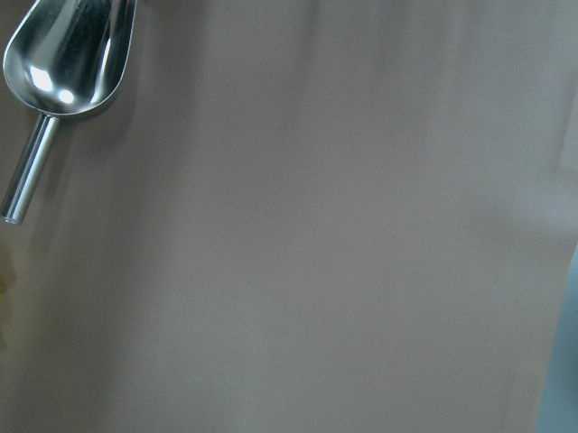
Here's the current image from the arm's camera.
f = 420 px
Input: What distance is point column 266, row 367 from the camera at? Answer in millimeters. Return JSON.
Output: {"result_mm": 413}
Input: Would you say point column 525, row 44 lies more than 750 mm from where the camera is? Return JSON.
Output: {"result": false}
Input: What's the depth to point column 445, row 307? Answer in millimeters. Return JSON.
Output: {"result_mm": 420}
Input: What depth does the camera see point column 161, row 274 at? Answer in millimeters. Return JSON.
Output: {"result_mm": 403}
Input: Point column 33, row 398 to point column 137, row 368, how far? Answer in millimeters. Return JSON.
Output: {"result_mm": 104}
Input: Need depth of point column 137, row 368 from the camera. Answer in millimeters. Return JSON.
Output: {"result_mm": 406}
